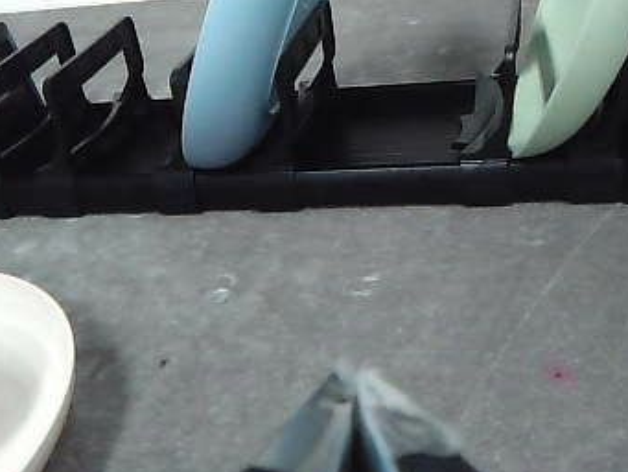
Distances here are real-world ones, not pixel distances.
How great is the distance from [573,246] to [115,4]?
59.8 cm

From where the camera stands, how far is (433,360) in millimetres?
318

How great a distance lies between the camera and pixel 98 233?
1.471 feet

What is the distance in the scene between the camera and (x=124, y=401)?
33.3cm

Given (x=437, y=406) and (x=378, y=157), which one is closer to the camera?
(x=437, y=406)

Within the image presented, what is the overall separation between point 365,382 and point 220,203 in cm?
32.6

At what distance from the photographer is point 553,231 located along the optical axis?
376 mm

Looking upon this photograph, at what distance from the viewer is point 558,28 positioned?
433 mm

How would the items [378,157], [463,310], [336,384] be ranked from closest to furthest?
1. [336,384]
2. [463,310]
3. [378,157]

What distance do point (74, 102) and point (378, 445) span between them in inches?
15.35

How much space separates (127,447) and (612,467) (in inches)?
6.73

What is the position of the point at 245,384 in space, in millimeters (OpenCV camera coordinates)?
(-27, 58, 327)

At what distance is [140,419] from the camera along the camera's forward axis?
0.322 metres

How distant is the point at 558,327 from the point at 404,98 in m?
0.214

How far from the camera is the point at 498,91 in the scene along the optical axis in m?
0.455

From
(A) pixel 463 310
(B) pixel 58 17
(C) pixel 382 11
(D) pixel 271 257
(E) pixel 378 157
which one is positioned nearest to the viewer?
(A) pixel 463 310

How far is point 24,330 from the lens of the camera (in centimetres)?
35.8

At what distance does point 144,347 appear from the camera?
1.179ft

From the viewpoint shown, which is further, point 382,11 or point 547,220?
point 382,11

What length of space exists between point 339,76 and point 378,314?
0.887 feet

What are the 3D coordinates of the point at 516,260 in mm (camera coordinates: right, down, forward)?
(89, 11, 362)

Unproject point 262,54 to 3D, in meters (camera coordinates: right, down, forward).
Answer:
(-0.022, -0.079, 0.361)

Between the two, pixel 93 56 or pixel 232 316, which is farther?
pixel 93 56
